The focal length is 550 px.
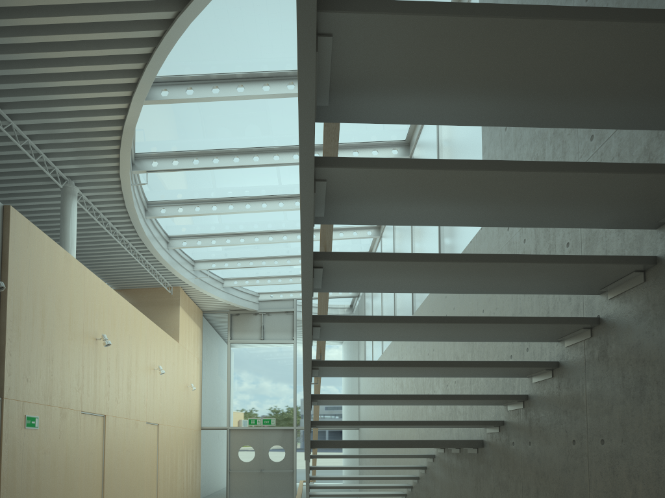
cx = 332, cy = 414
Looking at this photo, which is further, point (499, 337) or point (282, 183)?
point (282, 183)

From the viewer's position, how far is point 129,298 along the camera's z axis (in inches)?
536

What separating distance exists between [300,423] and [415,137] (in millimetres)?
9869

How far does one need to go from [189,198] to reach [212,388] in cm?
750

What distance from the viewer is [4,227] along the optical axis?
19.2 feet

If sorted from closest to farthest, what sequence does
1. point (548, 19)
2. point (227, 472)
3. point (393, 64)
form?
point (548, 19)
point (393, 64)
point (227, 472)

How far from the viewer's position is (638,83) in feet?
5.56

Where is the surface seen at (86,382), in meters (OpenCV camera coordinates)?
(-3.52, -0.44, 7.90)

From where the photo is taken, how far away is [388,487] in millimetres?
8059

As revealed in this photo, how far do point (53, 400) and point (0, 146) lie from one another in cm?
323

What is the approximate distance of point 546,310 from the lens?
3.55 meters

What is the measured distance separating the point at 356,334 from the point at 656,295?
1466 millimetres

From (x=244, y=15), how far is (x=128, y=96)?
1.54 metres

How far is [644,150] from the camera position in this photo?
2.52 meters

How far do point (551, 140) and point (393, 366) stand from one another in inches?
69.7

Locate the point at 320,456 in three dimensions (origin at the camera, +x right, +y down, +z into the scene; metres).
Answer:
(-0.14, 0.51, 6.60)

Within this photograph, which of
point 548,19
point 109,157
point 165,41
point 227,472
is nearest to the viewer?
point 548,19

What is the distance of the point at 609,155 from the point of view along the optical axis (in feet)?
9.21

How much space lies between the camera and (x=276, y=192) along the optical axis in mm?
9789

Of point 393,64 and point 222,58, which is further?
point 222,58

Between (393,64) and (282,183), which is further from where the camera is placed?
(282,183)

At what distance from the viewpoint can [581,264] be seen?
2.42 metres

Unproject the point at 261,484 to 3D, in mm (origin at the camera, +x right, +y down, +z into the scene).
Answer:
(-2122, 2116, 16463)
